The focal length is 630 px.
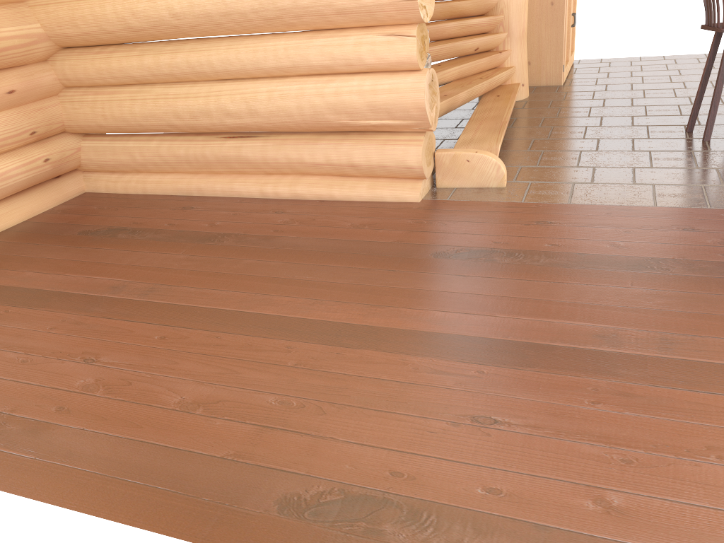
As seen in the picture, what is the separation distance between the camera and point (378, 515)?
6.36 ft

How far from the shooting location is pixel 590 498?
1918 mm

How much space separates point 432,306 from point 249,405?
3.43ft

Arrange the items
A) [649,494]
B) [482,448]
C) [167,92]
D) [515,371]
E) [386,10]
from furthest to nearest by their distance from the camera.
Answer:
1. [167,92]
2. [386,10]
3. [515,371]
4. [482,448]
5. [649,494]

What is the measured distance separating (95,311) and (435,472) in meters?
2.19

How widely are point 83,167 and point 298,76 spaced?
7.52 feet

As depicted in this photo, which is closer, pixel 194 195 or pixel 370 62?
pixel 370 62

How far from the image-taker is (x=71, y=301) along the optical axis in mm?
3538

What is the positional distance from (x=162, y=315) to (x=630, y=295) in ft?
7.68

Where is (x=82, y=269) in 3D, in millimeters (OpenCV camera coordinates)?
(-1761, -16, 3949)

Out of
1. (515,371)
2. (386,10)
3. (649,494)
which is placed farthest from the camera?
(386,10)

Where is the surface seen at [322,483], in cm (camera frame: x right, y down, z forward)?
(-13, 71, 208)

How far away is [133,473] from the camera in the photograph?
2.22 metres

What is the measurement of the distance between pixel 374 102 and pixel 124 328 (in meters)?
2.19

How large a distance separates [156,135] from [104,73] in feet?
1.98

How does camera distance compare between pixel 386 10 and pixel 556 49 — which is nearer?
pixel 386 10

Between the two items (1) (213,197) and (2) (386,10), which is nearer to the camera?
(2) (386,10)

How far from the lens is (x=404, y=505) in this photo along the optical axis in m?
1.97

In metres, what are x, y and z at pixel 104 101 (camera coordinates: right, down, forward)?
(-2.08, -1.38, 5.07)

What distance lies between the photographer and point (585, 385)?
7.91ft

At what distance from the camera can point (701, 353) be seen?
8.27 feet

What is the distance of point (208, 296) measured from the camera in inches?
135

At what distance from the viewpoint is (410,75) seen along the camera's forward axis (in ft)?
13.5
